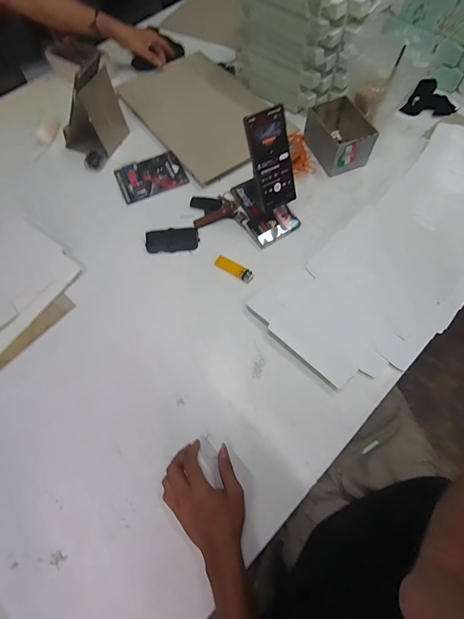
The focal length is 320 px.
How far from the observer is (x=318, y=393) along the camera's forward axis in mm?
523

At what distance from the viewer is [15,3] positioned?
75.7 centimetres

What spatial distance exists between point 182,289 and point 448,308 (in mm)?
487

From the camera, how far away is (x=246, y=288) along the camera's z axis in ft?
1.987

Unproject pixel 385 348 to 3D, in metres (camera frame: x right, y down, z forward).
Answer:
(0.265, 0.067, 0.546)

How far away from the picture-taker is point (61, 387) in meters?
0.530

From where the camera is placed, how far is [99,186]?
747mm

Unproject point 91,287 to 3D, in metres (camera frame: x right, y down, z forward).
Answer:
(-0.281, -0.045, 0.630)

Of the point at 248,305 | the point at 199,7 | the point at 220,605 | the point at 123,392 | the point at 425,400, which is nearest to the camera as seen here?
the point at 220,605

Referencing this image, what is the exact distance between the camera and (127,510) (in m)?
0.472

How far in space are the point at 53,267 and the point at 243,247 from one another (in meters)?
0.390

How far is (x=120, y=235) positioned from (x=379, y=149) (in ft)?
2.015

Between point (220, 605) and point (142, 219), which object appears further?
point (142, 219)

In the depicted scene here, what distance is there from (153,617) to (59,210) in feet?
2.483

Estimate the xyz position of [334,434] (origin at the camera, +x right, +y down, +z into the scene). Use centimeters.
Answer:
(16.0, 19.5, 49.3)

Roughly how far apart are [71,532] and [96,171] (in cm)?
73.6

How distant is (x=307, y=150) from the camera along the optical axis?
74.9 cm

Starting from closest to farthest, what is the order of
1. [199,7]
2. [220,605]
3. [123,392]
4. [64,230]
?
1. [220,605]
2. [123,392]
3. [64,230]
4. [199,7]

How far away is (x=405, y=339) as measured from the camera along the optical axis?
0.551 meters

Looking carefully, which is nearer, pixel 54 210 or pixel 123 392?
pixel 123 392

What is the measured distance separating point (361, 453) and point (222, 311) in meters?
0.344

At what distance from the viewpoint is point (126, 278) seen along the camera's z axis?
63.6cm

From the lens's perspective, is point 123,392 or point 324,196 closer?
point 123,392
